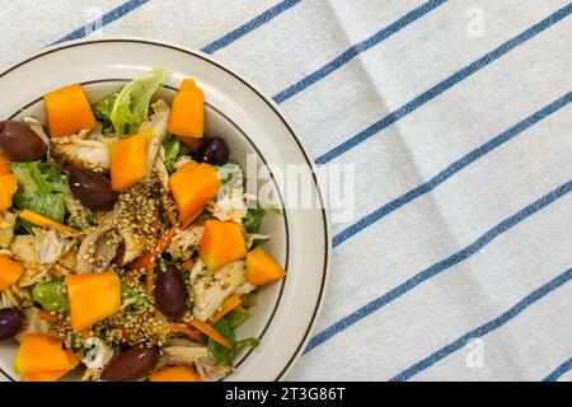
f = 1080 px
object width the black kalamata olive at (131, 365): 1.5 cm.
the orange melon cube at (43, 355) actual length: 3.0 cm.
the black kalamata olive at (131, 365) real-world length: 3.1 cm.
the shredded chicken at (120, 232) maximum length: 5.3 cm.
